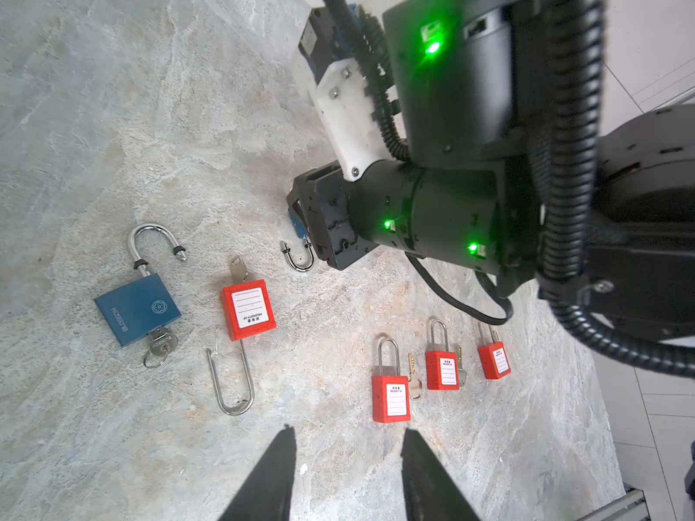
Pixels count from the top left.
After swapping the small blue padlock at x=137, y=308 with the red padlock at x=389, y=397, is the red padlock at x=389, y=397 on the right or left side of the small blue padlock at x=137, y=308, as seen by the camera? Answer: left
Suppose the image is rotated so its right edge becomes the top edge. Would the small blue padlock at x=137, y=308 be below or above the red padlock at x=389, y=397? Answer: below
